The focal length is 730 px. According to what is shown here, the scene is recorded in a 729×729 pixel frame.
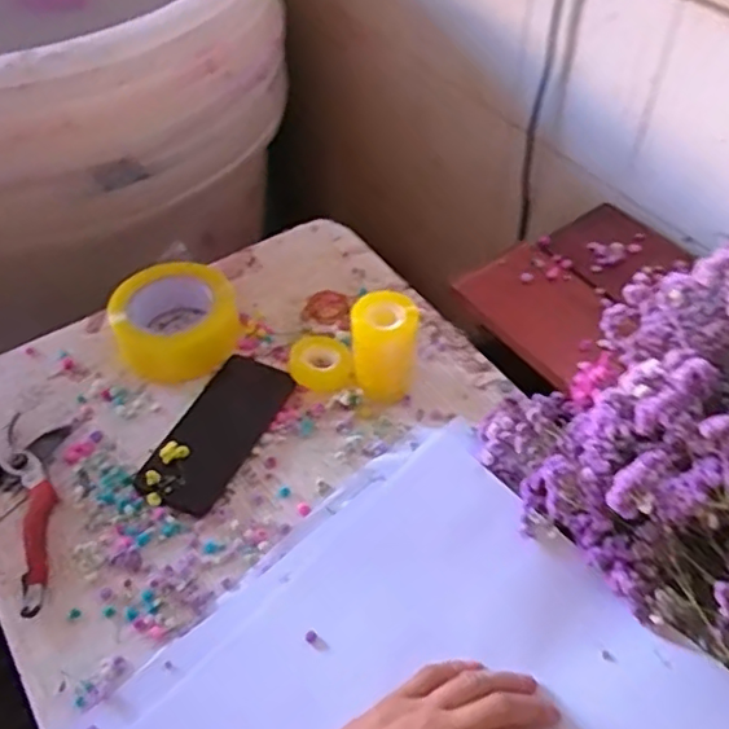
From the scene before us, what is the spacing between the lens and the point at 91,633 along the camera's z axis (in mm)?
567

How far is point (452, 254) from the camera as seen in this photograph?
141.6cm

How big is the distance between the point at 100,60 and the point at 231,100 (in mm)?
222

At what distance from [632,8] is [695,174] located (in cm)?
19.6

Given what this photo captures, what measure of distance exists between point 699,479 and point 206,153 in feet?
2.443

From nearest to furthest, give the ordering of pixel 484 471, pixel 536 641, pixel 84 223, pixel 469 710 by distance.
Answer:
1. pixel 469 710
2. pixel 536 641
3. pixel 484 471
4. pixel 84 223

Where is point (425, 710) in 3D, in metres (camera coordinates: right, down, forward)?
(0.040, 0.222, 0.476)

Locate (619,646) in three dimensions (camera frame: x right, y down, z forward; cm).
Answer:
(18.3, 20.1, 52.3)

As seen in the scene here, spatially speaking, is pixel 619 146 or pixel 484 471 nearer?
pixel 484 471

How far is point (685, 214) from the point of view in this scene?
2.634ft

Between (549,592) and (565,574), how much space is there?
0.018 metres

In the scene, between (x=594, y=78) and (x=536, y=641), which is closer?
(x=536, y=641)

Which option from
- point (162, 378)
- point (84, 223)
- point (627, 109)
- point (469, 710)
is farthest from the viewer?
point (84, 223)

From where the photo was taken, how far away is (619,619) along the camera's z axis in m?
0.529

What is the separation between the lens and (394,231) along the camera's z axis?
1.503 meters

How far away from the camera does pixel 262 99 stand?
1.038 metres

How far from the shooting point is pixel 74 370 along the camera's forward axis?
0.736 m

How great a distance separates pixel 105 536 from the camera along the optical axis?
61.4 centimetres

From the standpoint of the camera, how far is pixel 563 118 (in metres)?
0.912

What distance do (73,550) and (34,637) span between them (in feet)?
0.233

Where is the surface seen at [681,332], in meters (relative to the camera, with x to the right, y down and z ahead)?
(0.258, -0.027, 0.586)

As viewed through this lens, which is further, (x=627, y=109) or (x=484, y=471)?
(x=627, y=109)

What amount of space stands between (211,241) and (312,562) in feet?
2.535
